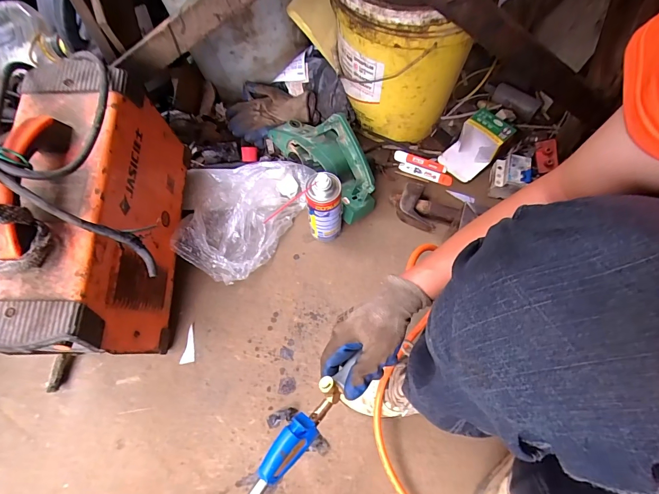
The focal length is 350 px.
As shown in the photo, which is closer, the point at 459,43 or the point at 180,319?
the point at 459,43

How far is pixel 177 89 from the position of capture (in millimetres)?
803

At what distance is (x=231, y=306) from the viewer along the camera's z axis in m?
0.680

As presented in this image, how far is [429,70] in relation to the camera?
2.064ft

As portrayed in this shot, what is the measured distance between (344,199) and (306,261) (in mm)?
149

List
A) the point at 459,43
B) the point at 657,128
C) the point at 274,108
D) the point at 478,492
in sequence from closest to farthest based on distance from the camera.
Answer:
the point at 657,128 → the point at 478,492 → the point at 459,43 → the point at 274,108

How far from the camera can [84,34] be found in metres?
0.681

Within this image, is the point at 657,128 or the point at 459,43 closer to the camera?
the point at 657,128

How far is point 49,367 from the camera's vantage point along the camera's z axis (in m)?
0.644

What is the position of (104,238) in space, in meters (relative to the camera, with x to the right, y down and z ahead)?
(-0.302, -0.011, 0.469)

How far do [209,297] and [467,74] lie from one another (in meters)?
0.835

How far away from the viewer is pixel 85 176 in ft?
1.568

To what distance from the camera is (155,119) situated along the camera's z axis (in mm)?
619

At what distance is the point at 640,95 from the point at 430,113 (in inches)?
20.46

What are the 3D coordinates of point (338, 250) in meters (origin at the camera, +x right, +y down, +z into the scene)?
(0.019, 0.008, 0.722)

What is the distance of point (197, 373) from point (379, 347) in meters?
0.401

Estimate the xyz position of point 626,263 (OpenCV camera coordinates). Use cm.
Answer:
(11.3, 0.6, 13.3)

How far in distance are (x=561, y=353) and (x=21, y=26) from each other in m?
1.127

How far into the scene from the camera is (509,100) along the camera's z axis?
79.3 cm

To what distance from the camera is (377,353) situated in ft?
1.264

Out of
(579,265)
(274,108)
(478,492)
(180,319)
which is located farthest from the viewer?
(274,108)

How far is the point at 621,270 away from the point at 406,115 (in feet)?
2.202

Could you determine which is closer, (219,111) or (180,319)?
(180,319)
